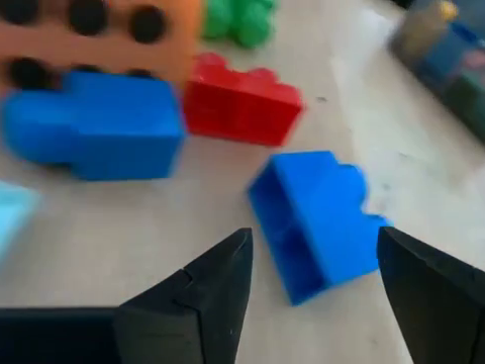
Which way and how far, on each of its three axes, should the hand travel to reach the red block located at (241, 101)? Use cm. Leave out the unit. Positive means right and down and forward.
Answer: -3.1, -3.6, 7.4
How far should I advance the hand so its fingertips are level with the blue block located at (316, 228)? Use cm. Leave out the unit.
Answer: 2.7
